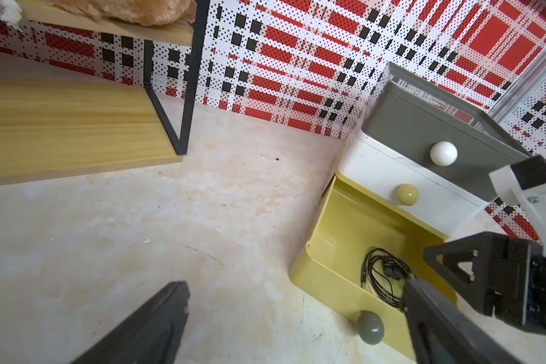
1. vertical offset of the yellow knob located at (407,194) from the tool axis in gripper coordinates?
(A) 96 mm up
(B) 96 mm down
B
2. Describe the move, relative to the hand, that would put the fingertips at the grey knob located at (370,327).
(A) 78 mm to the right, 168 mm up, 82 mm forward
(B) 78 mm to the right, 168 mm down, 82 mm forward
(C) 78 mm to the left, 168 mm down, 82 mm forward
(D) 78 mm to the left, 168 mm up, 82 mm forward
B
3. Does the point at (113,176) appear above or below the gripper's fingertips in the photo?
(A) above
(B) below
A
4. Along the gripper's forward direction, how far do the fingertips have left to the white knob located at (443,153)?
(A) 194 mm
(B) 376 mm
A
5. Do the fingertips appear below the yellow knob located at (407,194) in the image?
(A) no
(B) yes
B
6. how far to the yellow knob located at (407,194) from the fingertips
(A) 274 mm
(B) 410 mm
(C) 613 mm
A
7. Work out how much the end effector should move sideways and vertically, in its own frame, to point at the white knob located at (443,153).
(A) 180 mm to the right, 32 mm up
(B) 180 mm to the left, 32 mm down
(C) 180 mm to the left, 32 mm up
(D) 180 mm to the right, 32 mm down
D
